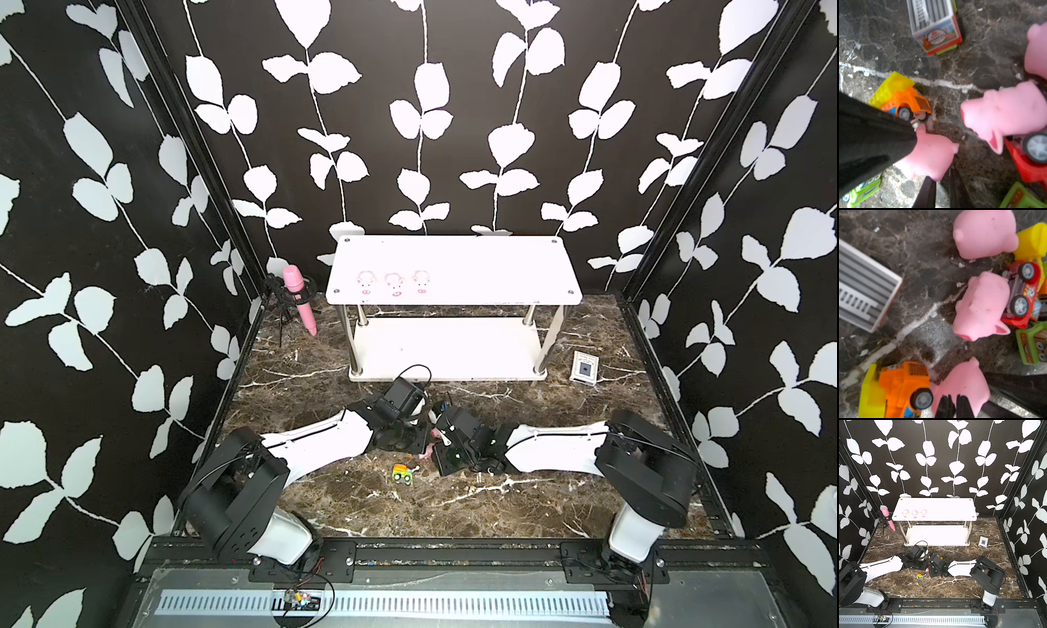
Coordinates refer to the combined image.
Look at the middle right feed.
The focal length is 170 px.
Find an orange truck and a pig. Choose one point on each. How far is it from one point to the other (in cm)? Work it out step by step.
Orange truck: pixel (900, 403), depth: about 9.0 cm
Pig: pixel (962, 383), depth: about 11.3 cm
Gap across the image: about 3.4 cm
Depth gap = 11.3 - 9.0 = 2.3 cm
Straight-line distance = sqrt(gap across the image^2 + depth gap^2) = sqrt(3.4^2 + 2.3^2) = 4.1 cm
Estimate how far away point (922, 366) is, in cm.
11.0
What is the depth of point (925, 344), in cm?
12.1
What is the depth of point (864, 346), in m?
0.11
